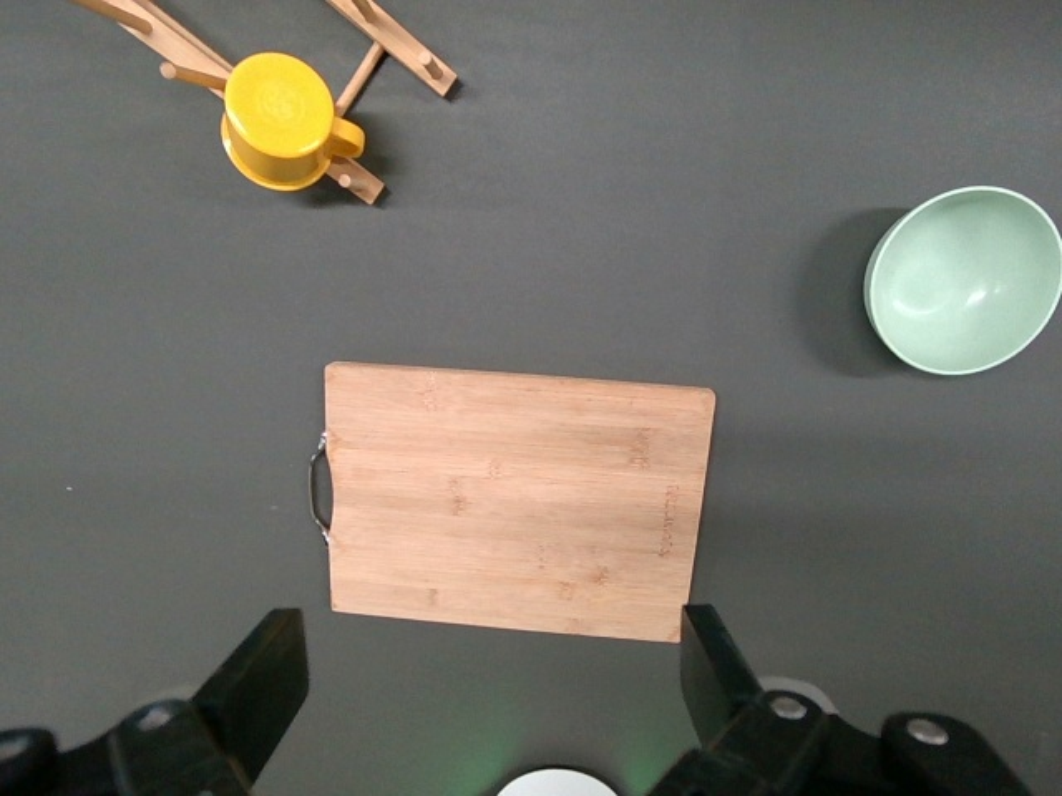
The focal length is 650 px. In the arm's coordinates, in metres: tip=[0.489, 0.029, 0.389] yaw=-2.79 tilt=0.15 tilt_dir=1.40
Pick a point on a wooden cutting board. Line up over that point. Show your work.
Wooden cutting board: at (515, 501)
Going straight down, the gripper lands at: (558, 379)
Error right in the picture ~ -0.040 m
Error up in the picture ~ -0.108 m
Picture right, in the arm's axes = (cos(yaw), sin(yaw)) = (cos(-2.79), sin(-2.79)) = (-0.939, -0.344)
Picture up, in the arm's axes = (-sin(yaw), cos(yaw)) = (0.344, -0.939)
Move = error right * picture right + error up * picture up = -0.040 * (-0.939, -0.344) + (-0.108) * (0.344, -0.939) = (0.000, 0.115) m
Target = tip + move = (0.489, 0.029) + (0.000, 0.115) = (0.489, 0.144) m
Distance to move = sqrt(0.000**2 + 0.115**2) = 0.115 m
Lined up before moving (within 0.02 m)? 0.115 >= 0.02, so no
